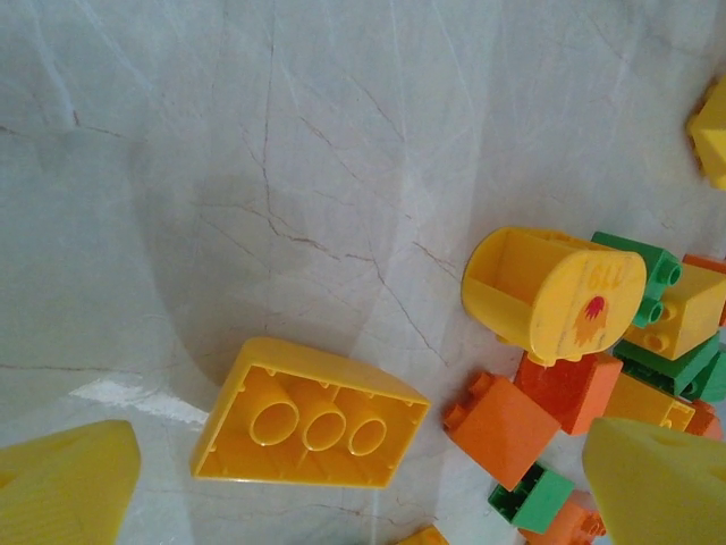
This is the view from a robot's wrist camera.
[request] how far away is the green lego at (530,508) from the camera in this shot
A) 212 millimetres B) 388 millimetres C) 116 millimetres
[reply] A
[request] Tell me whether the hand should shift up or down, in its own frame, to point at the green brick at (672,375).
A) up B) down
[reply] B
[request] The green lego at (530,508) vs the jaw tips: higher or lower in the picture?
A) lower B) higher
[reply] A
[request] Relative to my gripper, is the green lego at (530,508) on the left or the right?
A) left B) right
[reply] B
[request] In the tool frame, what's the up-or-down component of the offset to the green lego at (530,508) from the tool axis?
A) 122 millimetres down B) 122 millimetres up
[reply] A
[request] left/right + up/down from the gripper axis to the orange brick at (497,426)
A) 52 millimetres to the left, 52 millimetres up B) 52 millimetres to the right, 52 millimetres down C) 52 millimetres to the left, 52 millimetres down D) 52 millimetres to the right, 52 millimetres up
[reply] B
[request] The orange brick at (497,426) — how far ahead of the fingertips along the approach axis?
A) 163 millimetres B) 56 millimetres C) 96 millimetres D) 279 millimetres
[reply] B
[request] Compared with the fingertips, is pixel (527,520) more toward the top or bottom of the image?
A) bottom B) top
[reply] A
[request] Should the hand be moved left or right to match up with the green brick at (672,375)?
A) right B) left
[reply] A
